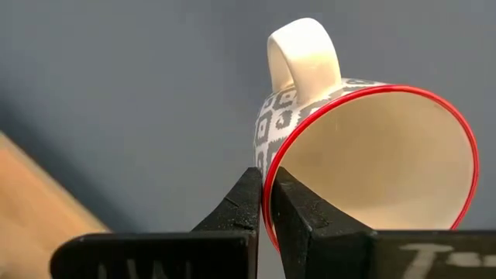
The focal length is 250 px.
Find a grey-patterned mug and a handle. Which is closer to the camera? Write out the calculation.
Grey-patterned mug: at (370, 139), depth ≈ 12.6 cm
Handle: at (304, 64), depth ≈ 10.2 cm
Comparison: 10.2 < 12.6
Closer: handle
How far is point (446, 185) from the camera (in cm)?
11.8
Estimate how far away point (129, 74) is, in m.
0.286
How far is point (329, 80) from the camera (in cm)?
10.3
